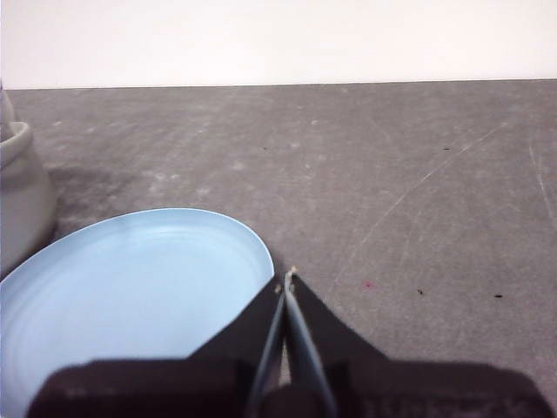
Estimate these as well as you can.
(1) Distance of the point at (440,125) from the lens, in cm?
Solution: About 52.2 cm
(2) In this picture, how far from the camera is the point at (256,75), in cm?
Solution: About 73.9 cm
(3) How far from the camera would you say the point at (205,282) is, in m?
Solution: About 0.302 m
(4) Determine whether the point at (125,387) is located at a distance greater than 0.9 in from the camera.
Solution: Yes
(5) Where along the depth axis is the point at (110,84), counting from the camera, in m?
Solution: About 0.793 m
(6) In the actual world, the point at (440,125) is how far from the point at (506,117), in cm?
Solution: About 9.2 cm
